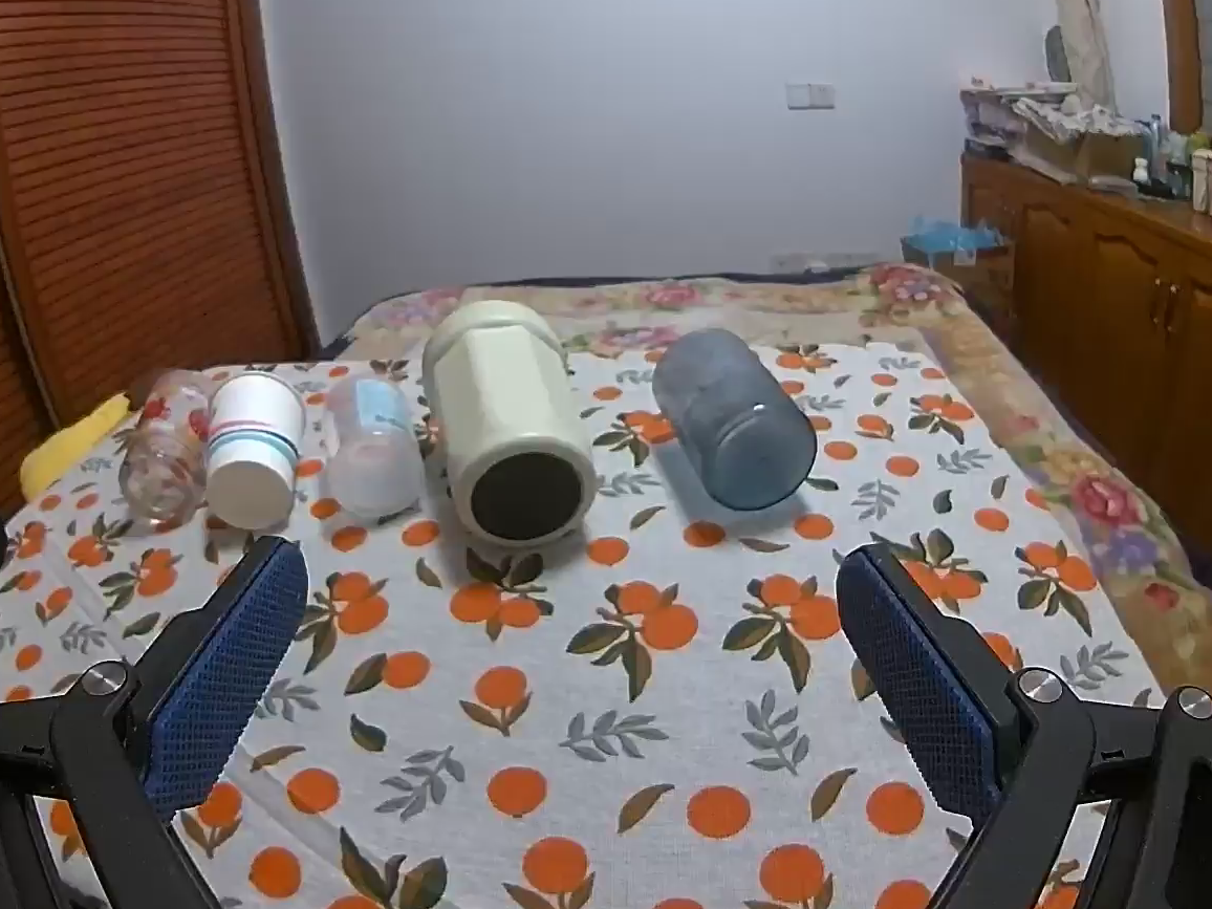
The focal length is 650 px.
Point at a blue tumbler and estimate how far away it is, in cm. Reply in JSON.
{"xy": [749, 447], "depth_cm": 30.2}
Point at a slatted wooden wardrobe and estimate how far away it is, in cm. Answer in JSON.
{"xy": [126, 223], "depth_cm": 89.8}
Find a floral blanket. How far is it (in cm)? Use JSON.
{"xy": [1087, 489], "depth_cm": 62.3}
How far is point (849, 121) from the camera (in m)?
2.005
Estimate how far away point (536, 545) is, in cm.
31.5
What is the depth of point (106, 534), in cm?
33.2
